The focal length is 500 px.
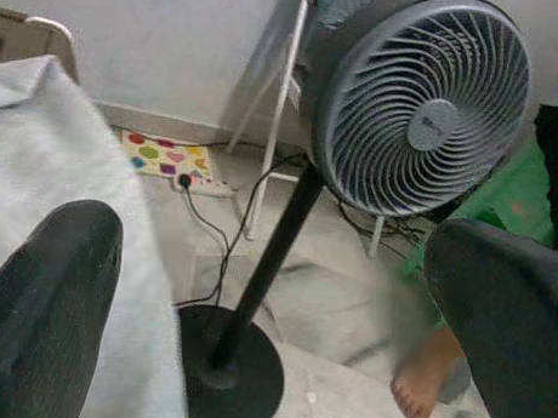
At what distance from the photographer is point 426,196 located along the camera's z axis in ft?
2.031

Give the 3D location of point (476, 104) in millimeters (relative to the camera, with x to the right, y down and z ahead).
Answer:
(220, -117, 571)

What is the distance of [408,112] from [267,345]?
679 mm

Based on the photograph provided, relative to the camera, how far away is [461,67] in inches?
21.41

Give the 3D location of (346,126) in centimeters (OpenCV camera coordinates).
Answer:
(7.1, -8.8, 53.5)

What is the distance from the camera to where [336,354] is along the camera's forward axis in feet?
3.813

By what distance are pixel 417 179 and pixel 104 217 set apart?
1.807ft

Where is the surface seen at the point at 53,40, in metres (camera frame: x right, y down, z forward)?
(-0.144, -0.108, 0.306)

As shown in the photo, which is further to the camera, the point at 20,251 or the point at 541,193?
the point at 541,193

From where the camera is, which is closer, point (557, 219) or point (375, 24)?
point (375, 24)

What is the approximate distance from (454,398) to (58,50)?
3.993ft

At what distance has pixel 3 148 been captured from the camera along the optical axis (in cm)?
17.1

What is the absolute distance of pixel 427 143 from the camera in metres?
0.571

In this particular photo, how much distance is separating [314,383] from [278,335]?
0.424 ft

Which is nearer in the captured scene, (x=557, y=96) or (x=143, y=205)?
(x=143, y=205)

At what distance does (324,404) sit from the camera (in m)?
1.047

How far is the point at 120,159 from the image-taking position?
211 mm

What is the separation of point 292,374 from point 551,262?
3.432 feet

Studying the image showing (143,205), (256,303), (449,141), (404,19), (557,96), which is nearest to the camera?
(143,205)

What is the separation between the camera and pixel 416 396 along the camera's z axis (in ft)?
3.707

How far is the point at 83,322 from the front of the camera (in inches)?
3.05

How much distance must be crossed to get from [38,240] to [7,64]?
6.73 inches

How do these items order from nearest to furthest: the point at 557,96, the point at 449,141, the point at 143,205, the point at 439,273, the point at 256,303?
the point at 439,273, the point at 143,205, the point at 449,141, the point at 256,303, the point at 557,96
